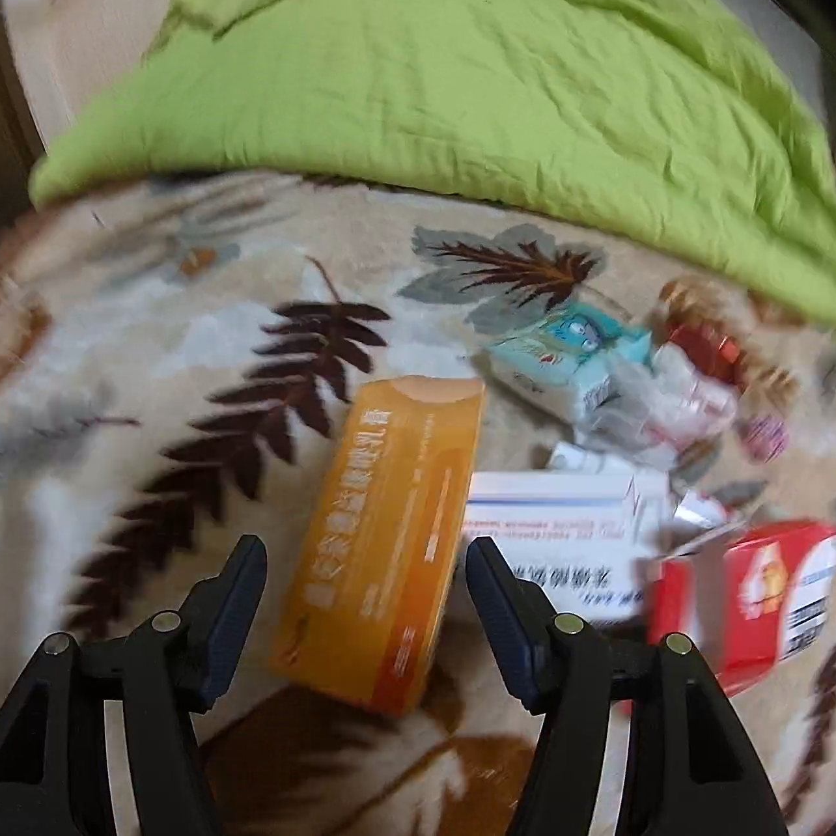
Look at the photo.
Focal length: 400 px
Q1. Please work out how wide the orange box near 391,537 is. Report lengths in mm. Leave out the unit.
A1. 44

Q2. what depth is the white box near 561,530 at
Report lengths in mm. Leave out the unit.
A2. 115

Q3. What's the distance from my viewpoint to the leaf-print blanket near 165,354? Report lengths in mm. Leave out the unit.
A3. 186

